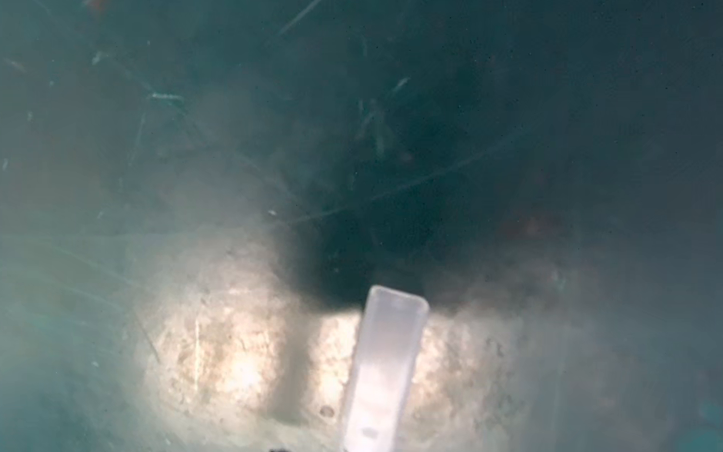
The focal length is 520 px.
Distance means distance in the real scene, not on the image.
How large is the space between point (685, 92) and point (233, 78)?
2.93 inches

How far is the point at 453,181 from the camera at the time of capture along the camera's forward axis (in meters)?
0.104

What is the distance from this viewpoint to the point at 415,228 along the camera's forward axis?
10.7cm

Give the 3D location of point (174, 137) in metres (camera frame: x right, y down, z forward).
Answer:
(-0.040, -0.018, 0.104)

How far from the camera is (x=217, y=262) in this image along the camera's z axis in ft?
0.370

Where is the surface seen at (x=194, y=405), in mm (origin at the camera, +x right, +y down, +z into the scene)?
(-42, 43, 127)

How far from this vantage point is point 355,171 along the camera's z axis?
0.341 feet

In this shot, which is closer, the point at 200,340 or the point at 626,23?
the point at 626,23

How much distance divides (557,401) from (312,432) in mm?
51

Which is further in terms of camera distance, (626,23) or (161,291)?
(161,291)

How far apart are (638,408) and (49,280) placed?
130 mm

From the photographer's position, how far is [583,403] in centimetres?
11.7

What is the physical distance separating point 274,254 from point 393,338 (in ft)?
0.095

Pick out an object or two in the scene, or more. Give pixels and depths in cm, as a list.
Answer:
- loose cap [381,389]: 11.6 cm

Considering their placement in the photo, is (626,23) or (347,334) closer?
(626,23)

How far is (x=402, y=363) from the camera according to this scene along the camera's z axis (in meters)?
0.114

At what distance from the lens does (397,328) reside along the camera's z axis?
0.112 metres

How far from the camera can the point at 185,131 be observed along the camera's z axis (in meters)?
0.103
